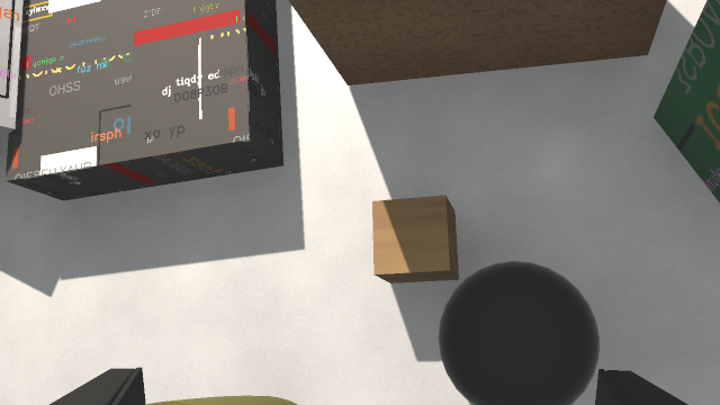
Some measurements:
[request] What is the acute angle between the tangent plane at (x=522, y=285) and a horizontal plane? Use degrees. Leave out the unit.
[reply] 38
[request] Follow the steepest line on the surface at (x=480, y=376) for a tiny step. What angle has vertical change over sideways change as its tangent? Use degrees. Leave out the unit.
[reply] 37
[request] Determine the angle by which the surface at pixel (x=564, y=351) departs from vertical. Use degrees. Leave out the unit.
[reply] 53
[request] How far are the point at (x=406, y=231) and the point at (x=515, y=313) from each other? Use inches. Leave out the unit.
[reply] 2
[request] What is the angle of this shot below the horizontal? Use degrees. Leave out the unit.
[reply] 70
